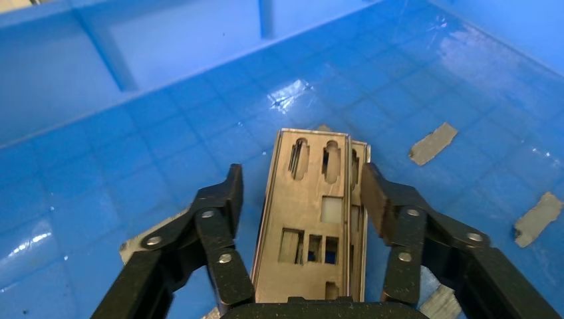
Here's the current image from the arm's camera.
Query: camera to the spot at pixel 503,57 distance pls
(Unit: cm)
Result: About 33.1 centimetres.
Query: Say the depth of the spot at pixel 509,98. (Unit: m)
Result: About 0.290 metres.
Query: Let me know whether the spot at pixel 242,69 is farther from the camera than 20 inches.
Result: No.
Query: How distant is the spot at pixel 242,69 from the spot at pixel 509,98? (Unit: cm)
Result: About 27.8 centimetres.
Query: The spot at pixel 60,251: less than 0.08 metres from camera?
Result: No.
